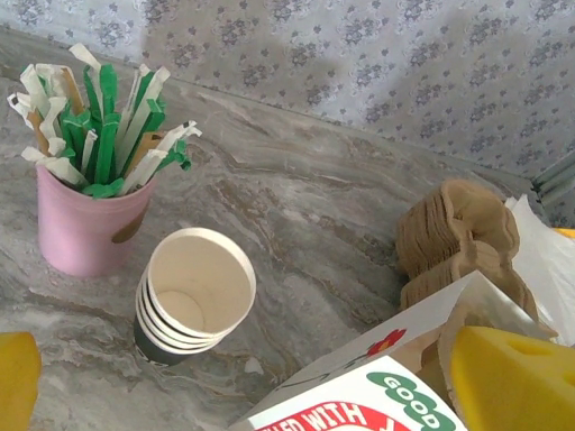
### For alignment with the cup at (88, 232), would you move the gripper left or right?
left

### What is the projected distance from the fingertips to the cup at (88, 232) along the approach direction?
Around 0.27 m forward.

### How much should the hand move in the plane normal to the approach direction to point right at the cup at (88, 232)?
Go 0.14 m left and 0.14 m down.

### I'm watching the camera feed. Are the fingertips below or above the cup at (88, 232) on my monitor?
The fingertips appear below the cup at (88, 232) in the photo.

